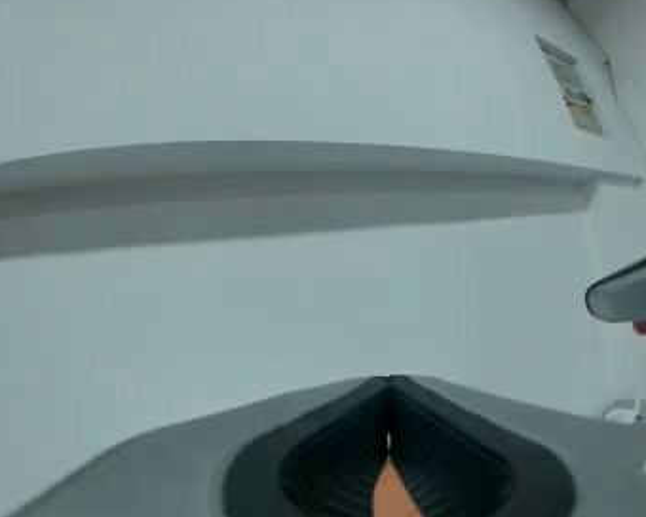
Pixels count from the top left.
Estimate the real-world distance between the point at (532, 194) and the point at (380, 2). Measure in cm. Answer in JSON.
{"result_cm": 90.8}
I'd like to know the distance between the point at (643, 147) and the point at (472, 65). Measure in cm. Answer in JSON.
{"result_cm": 155.9}
Please estimate how far the point at (272, 341) lies from the point at (574, 259). Measure in cm. Answer in JSON.
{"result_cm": 123.2}
whats closer to the camera the point at (532, 194) or the point at (380, 2)
Answer in JSON.
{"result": "point at (380, 2)"}
Which is at a greater distance from the camera, the point at (574, 259) or the point at (472, 65)? Answer in JSON.
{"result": "point at (574, 259)"}
What distance separates the point at (643, 147) from the camera? Measure in cm. Answer in JSON.
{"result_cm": 103.5}
depth check: the point at (593, 141) beyond the point at (272, 341)? Answer in JSON.
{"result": true}
